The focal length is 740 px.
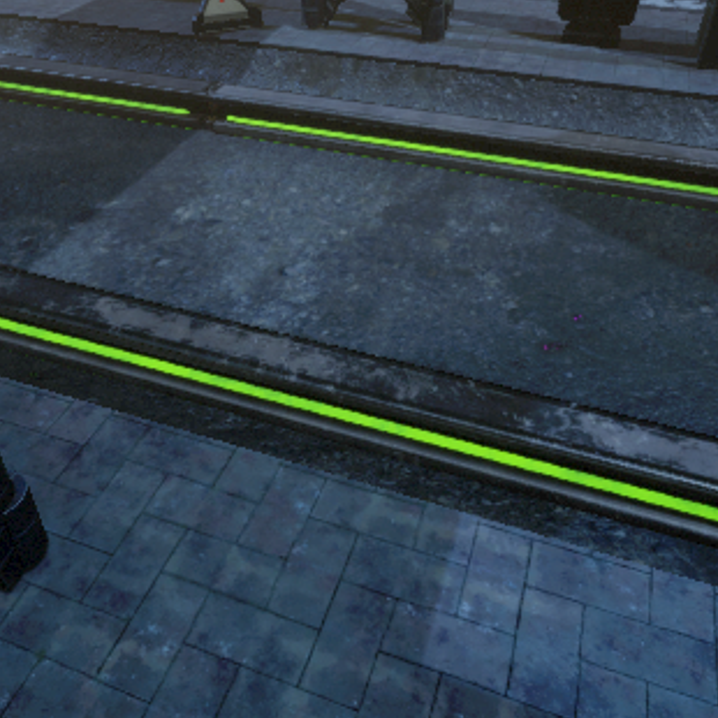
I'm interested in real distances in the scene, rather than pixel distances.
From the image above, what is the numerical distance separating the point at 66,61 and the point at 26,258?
6426 mm

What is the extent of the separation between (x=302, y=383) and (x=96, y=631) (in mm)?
3195

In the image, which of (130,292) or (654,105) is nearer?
(130,292)

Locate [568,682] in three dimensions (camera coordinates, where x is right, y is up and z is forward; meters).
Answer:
(1.32, -2.05, 5.03)

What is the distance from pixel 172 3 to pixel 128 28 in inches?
77.6

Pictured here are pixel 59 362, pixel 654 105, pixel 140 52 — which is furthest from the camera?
pixel 140 52

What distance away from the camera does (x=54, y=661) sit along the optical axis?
4.95 m

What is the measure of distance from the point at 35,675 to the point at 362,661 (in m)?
2.14

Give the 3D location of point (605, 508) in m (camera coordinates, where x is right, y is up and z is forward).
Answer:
(2.28, -1.37, 7.25)

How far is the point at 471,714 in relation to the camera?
191 inches

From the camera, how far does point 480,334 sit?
941 cm

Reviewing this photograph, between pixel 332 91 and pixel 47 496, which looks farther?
pixel 332 91

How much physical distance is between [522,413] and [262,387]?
277 cm

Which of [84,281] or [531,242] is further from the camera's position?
[531,242]

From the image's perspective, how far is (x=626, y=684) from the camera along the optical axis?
504cm

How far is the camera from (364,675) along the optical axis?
16.4 ft

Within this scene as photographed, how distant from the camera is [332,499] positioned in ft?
19.8

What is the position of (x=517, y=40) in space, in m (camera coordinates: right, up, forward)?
(3.18, 6.50, 14.82)

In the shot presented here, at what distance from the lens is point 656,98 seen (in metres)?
13.0

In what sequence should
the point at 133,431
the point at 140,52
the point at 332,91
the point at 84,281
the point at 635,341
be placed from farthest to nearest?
the point at 140,52, the point at 332,91, the point at 84,281, the point at 635,341, the point at 133,431

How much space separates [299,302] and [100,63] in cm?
935

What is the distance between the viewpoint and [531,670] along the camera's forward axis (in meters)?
5.08

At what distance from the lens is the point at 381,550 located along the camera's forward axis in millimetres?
5704
